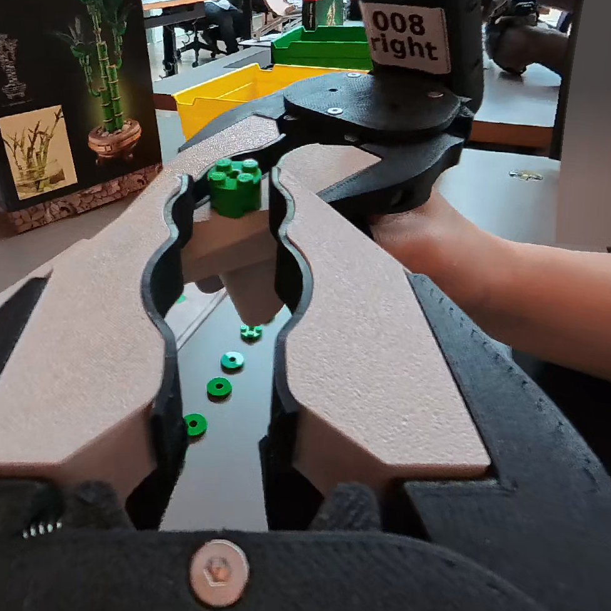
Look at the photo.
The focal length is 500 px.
closest between the spot at x=528, y=278 and the Lego box at x=50, y=76:
the spot at x=528, y=278
camera range to the spot at x=42, y=491:
0.063 m
the spot at x=441, y=255 or the spot at x=49, y=111 nearer camera:
the spot at x=441, y=255
